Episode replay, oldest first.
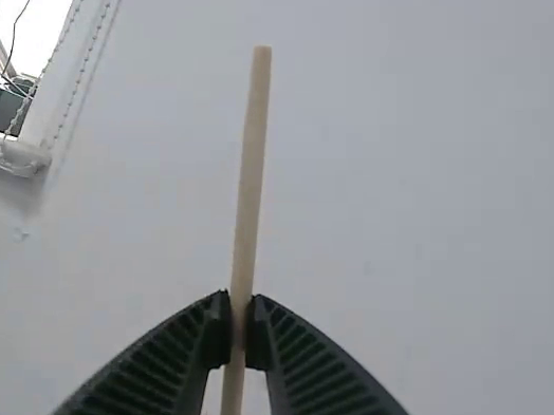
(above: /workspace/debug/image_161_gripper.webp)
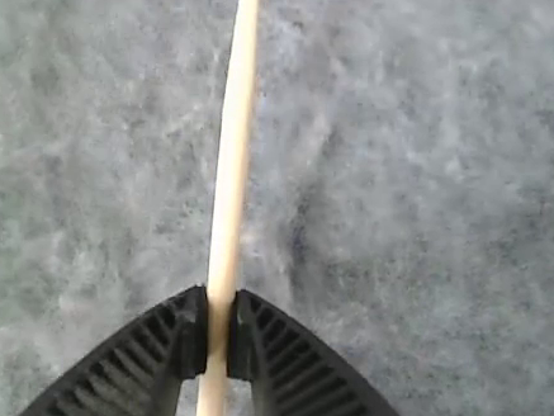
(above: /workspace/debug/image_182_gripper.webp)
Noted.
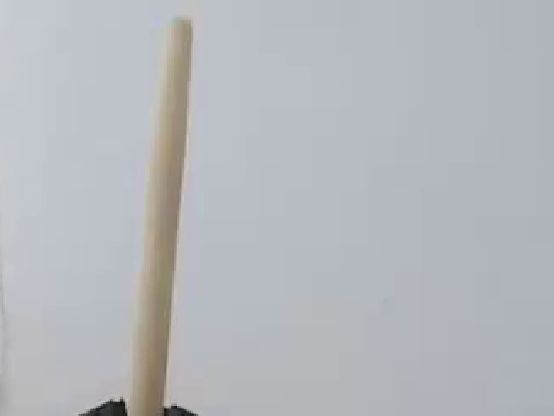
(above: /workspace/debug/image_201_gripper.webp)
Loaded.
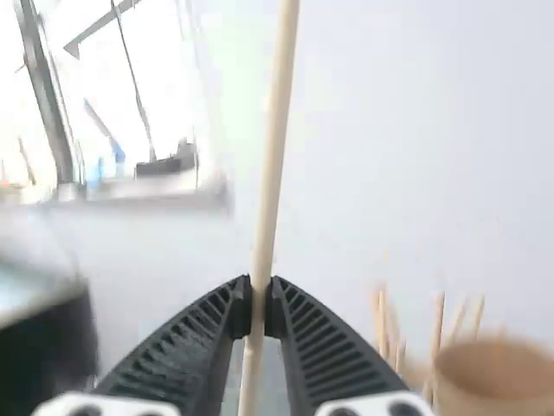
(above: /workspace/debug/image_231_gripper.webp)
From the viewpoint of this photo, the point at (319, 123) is 520 mm away.
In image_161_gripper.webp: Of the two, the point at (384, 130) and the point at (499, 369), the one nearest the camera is the point at (499, 369).
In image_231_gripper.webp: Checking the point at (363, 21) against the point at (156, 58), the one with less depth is the point at (363, 21).
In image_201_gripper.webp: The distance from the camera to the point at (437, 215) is 448 mm.
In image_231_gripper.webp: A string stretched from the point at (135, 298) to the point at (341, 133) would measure 772 mm.
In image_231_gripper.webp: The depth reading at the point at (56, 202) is 1168 mm.
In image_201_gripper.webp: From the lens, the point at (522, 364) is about 431 mm away.
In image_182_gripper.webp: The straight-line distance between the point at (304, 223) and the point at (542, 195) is 54 mm.
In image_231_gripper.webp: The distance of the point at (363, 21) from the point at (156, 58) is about 450 mm.
